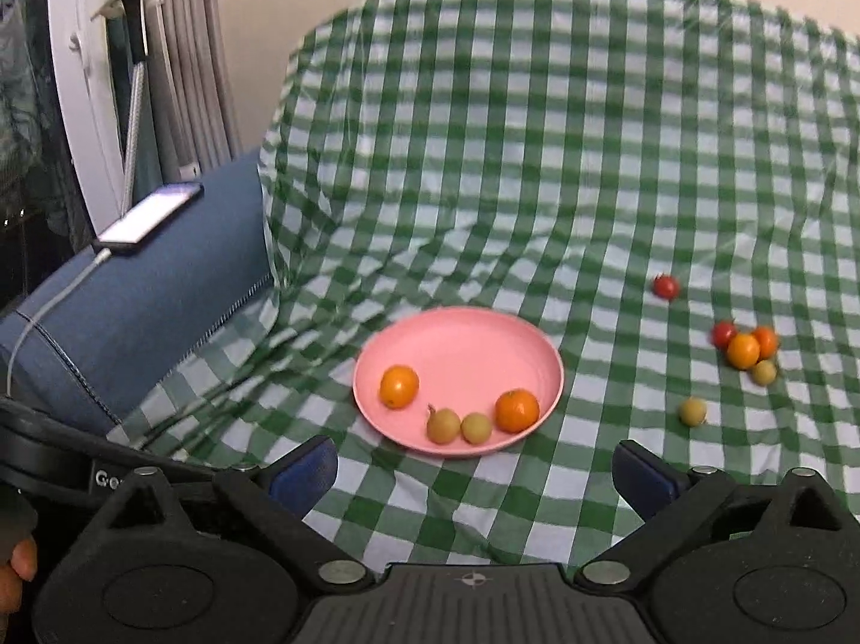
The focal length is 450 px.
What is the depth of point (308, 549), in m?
0.061
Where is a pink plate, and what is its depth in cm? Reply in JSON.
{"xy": [469, 343], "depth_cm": 47.8}
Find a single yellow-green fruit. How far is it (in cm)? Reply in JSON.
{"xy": [692, 412], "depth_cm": 37.6}
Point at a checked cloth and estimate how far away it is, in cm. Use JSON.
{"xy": [601, 146], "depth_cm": 63.3}
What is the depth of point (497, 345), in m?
0.472
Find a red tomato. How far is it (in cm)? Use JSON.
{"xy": [665, 286], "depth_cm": 53.3}
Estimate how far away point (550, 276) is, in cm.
57.1
